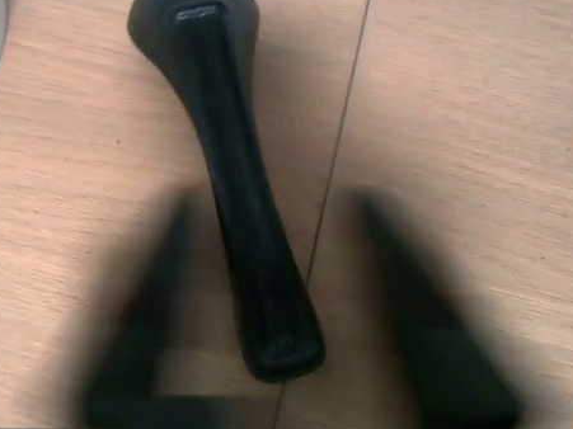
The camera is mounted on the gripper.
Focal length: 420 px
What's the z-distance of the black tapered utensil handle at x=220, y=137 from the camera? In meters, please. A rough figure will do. 0.12 meters.
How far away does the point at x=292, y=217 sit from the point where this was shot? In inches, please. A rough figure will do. 6 inches.
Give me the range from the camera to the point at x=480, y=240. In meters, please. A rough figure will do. 0.15 meters.
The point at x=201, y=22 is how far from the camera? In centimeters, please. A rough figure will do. 13 centimeters.
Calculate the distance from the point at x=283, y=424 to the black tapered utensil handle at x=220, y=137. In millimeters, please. 91 millimeters.
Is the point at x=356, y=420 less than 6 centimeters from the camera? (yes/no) No.
